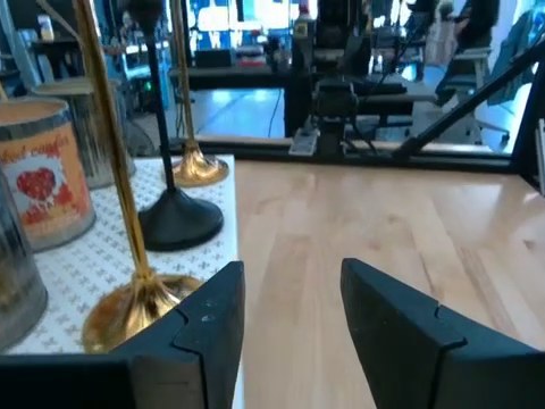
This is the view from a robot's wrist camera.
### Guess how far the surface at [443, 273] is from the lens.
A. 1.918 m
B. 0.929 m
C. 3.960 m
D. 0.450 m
D. 0.450 m

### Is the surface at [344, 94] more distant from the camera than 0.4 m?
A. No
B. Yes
B. Yes

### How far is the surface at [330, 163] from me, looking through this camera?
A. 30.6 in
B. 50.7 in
A. 30.6 in

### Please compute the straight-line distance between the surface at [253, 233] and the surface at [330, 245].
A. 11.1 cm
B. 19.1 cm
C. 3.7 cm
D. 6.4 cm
A. 11.1 cm

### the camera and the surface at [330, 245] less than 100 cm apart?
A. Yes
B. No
A. Yes

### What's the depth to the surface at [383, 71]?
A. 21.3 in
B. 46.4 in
A. 21.3 in

